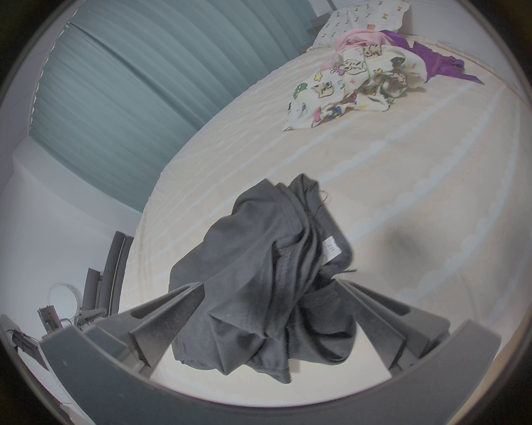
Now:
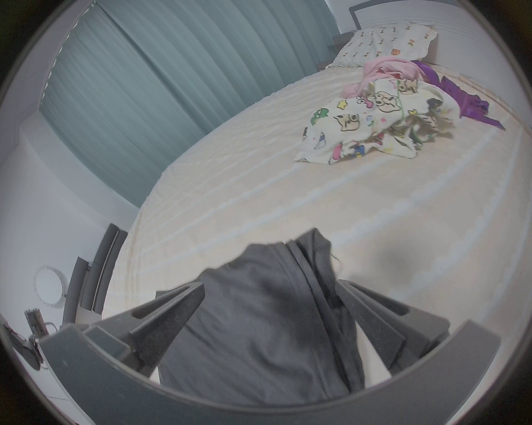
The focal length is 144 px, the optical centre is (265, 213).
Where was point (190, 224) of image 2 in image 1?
[194, 204]
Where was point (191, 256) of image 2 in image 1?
[199, 228]
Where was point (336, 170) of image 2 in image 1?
[318, 130]
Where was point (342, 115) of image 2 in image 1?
[317, 84]
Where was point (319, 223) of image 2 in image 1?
[306, 170]
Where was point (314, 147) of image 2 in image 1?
[298, 117]
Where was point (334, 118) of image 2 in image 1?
[312, 89]
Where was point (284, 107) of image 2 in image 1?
[270, 91]
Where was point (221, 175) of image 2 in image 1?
[219, 157]
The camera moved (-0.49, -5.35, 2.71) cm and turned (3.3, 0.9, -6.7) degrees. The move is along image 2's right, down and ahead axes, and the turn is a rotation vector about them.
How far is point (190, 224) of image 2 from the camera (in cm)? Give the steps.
In image 1: (194, 204)
Lens distortion: too large to triangulate
Depth by eye ≈ 32.7 cm
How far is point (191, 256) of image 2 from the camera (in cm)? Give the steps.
In image 1: (199, 228)
Lens distortion: too large to triangulate
Depth by eye ≈ 25.8 cm
